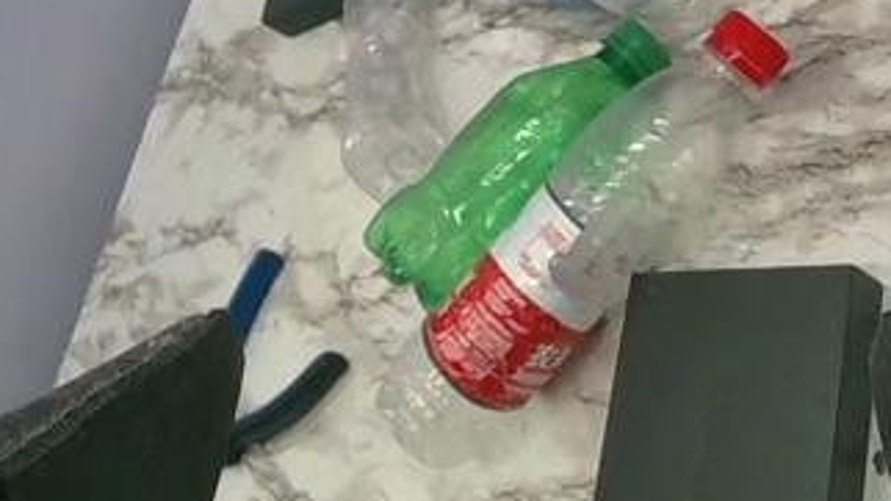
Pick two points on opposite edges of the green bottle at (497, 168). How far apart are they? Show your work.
Physical size ≈ 15.8 cm
Opposite edges: (390, 276), (640, 26)
Size in the image = √((640 - 390)² + (276 - 26)²) = 354 px
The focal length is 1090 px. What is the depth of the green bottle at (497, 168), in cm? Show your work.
Depth = focal length × physical size / size in the image = 1090 × 15.8 / 354 = 48.6 cm
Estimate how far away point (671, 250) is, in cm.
45.8
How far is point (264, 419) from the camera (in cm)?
58.6
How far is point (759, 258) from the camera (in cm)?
43.5
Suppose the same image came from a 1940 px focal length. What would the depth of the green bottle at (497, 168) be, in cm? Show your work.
Depth = focal length × physical size / size in the image = 1940 × 15.8 / 354 = 86.6 cm
